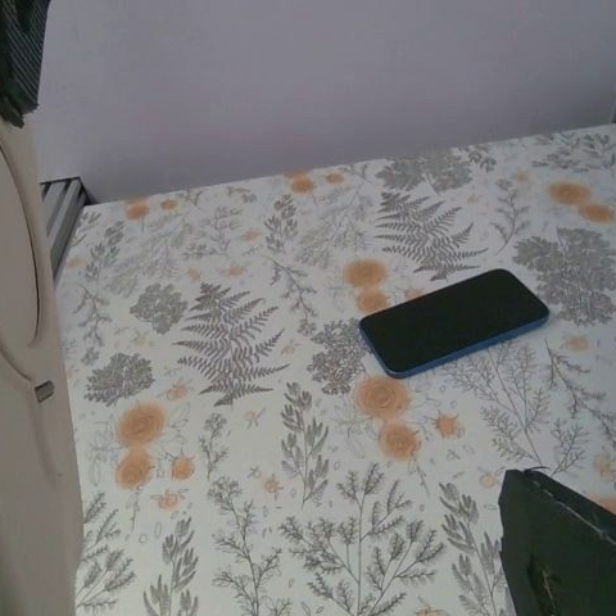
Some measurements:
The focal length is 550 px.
How far to the side of the end effector does the dark phone lie?
A) right: 5.9 in
B) left: 5.9 in
A
How far away along the pointing direction is the dark phone from the gripper fingertips?
A) 13.8 in
B) 56.7 in
C) 6.8 in
D) 28.0 in
A
